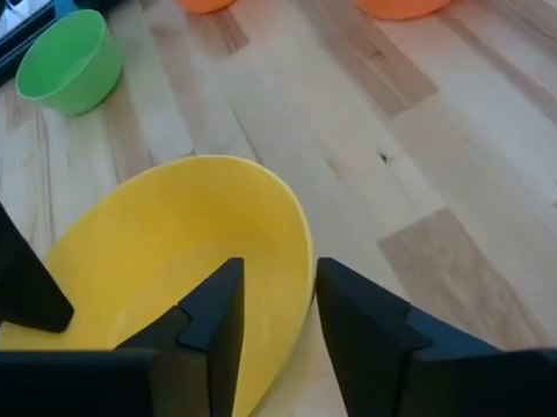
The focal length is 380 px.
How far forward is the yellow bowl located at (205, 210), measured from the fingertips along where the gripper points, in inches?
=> The yellow bowl located at (205, 210) is 2.0 in ahead.
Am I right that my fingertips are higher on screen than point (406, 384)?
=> Yes.
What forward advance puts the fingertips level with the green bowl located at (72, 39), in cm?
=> It's 37.4 cm.
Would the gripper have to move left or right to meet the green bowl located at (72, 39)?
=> Left!
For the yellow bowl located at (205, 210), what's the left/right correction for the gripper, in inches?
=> From here, 1.1 in left.
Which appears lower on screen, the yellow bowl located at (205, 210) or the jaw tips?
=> The jaw tips are lower in the photo.
